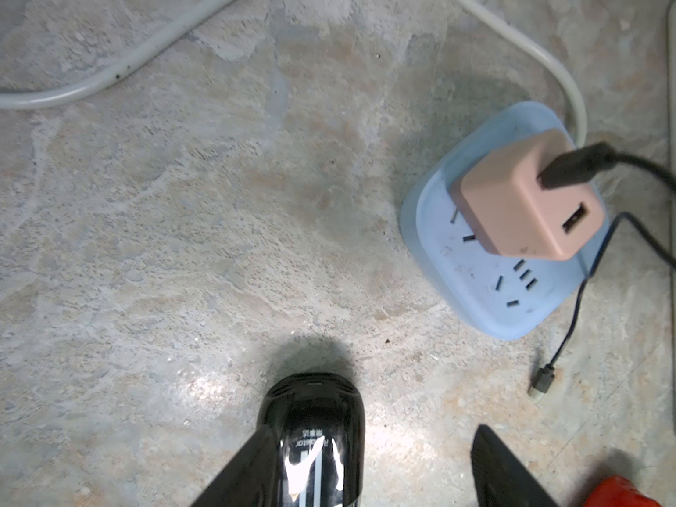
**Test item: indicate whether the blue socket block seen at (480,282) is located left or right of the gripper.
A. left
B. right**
B

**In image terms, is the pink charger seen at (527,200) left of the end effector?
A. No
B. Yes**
A

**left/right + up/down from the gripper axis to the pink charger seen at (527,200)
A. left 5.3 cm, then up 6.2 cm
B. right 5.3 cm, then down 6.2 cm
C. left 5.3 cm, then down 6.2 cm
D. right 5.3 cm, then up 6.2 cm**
D

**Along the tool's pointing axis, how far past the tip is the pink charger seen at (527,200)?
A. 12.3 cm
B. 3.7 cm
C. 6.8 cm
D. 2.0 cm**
B

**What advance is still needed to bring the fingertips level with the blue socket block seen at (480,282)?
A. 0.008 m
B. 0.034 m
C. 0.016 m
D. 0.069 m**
D

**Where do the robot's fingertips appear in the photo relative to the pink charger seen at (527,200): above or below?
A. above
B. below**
B

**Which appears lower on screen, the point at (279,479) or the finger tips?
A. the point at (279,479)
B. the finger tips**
A

